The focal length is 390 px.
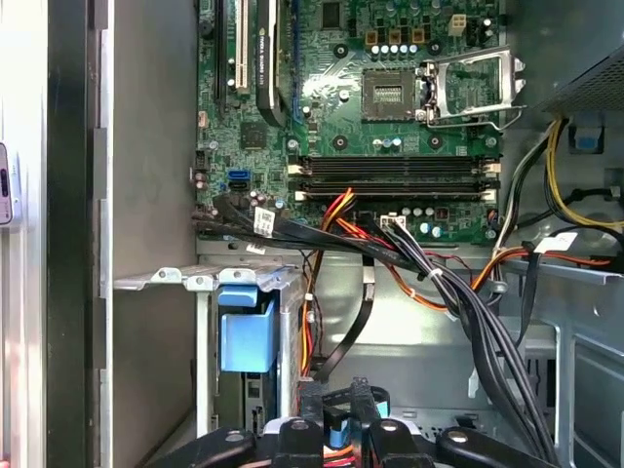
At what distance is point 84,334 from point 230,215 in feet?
0.39

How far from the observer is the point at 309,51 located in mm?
314

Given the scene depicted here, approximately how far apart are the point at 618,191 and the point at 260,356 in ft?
0.99

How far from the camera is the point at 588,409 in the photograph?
0.24m

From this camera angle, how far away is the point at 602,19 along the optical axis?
0.632 feet

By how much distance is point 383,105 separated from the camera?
307 mm

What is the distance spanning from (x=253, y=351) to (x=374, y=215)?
6.30 inches

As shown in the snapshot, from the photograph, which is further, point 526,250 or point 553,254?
point 526,250

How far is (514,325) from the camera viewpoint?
257 millimetres

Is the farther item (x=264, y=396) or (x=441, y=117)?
(x=441, y=117)

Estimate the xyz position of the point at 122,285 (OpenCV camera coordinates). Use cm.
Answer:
(-8.9, 2.2, 18.3)

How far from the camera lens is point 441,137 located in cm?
30.4

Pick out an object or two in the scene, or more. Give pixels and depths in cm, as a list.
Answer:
- carrier [248, 336]: 17.7 cm

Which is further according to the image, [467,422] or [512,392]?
[467,422]

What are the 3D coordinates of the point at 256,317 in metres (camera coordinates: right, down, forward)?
(-0.024, 0.036, 0.177)

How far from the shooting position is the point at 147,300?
0.25 m

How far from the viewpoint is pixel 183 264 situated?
0.30 meters
